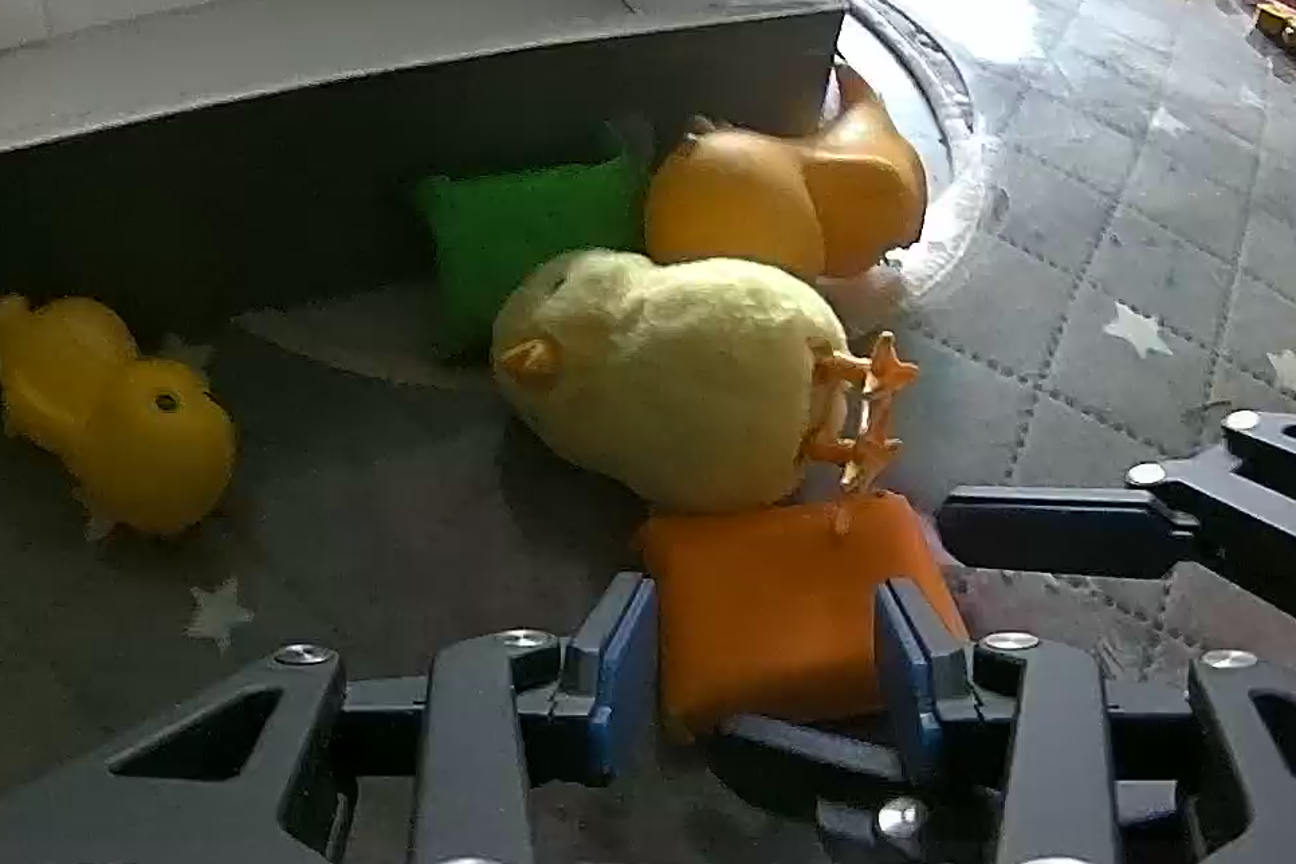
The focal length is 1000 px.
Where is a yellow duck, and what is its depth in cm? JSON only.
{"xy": [117, 413], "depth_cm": 17.1}
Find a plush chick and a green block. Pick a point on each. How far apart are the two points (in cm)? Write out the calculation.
Plush chick: pixel (674, 393), depth ≈ 19.0 cm
Green block: pixel (526, 232), depth ≈ 23.4 cm
Difference across the image ≈ 5.4 cm
Depth difference = 23.4 − 19.0 = 4.4 cm
Straight-line distance = √(difference across the image² + depth difference²) = √(5.4² + 4.4²) = 7.0 cm
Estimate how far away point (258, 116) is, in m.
0.197
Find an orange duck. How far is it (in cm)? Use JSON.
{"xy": [794, 199], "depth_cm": 23.7}
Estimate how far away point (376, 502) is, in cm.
20.9
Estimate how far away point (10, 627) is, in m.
0.164
